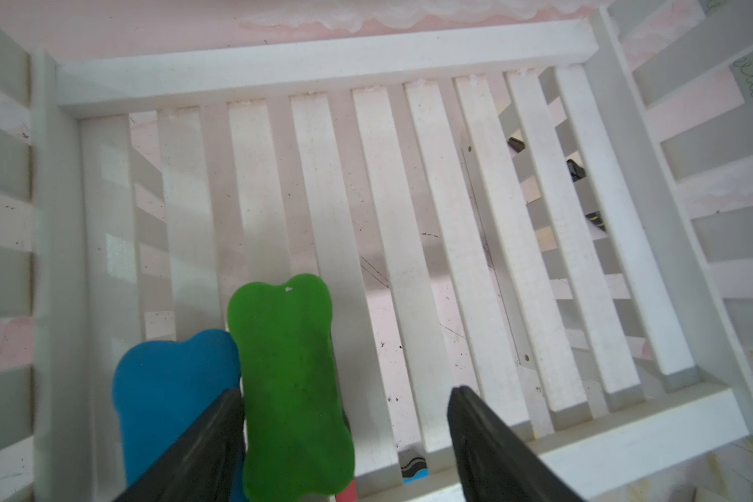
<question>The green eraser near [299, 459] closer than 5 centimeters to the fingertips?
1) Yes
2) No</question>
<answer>1) Yes</answer>
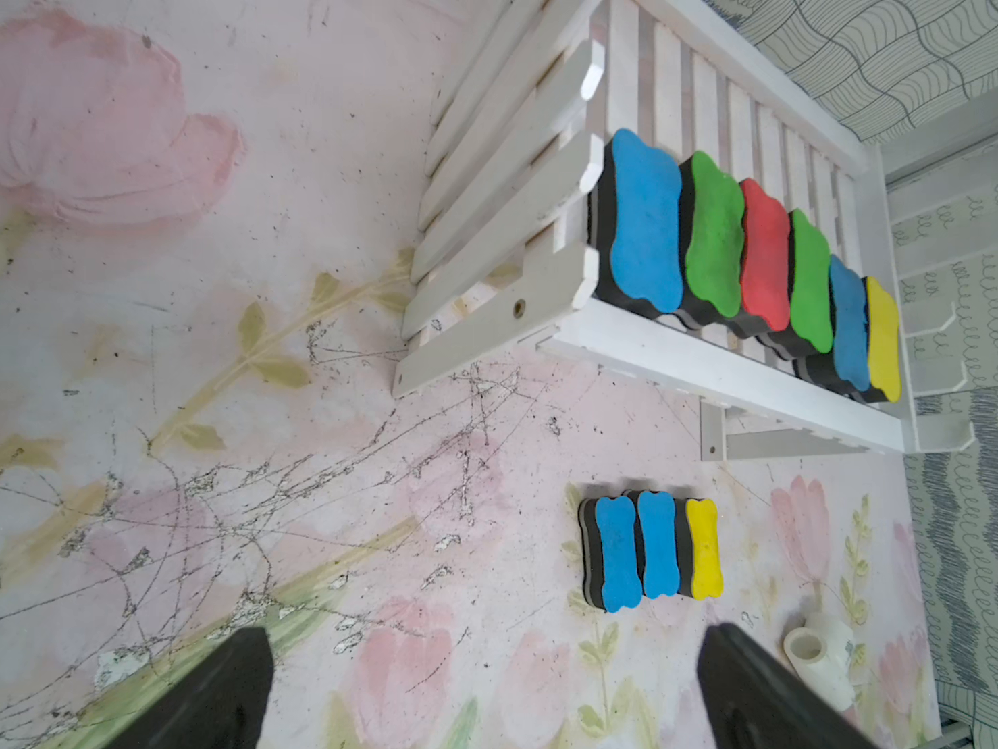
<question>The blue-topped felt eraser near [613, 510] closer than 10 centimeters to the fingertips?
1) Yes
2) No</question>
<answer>2) No</answer>
